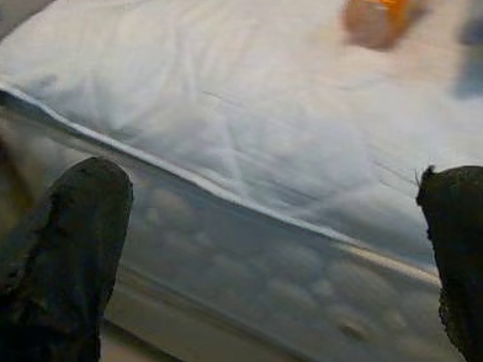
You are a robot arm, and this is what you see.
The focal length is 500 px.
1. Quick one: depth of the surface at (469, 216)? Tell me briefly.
About 86 mm.
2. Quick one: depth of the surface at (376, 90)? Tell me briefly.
About 441 mm.
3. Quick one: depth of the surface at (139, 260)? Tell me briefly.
About 672 mm.
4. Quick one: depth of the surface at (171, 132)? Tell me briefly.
About 493 mm.
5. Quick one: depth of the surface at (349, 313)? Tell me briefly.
About 491 mm.
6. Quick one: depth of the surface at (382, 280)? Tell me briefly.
About 437 mm.
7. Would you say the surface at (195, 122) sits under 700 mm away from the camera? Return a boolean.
True
